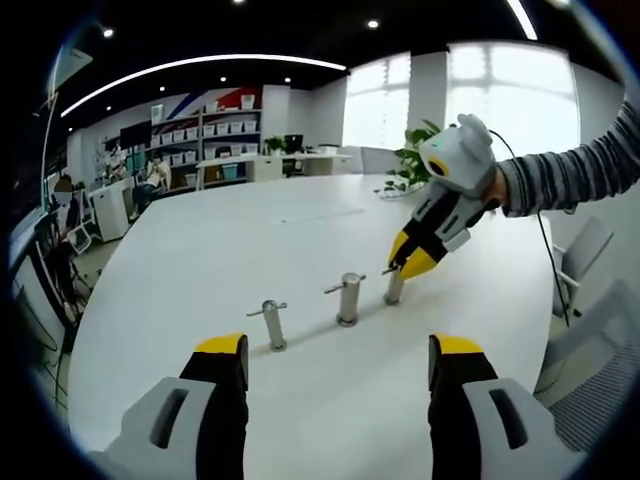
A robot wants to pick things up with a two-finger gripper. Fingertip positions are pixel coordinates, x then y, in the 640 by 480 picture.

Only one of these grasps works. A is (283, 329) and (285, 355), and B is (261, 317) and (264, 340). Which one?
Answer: B

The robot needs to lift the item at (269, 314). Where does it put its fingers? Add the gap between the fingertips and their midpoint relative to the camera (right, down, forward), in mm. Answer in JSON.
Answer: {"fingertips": [[248, 350], [288, 307]], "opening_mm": 67, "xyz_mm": [-61, 79, 188]}

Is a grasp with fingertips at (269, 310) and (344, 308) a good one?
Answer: No

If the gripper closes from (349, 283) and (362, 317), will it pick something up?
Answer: Yes

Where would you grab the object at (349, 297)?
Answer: [[322, 313], [362, 289]]

